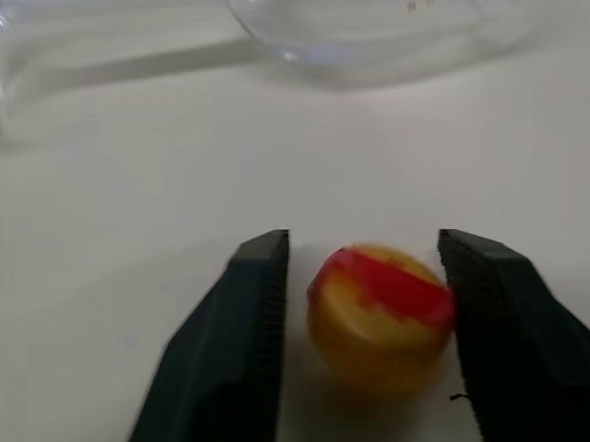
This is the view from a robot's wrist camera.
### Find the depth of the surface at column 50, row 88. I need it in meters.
0.147

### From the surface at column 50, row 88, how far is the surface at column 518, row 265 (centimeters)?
14.5

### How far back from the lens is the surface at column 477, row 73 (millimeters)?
148

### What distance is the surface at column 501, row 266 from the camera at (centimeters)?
7.5

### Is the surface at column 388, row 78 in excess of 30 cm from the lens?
No.

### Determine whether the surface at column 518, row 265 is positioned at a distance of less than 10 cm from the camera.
Yes.

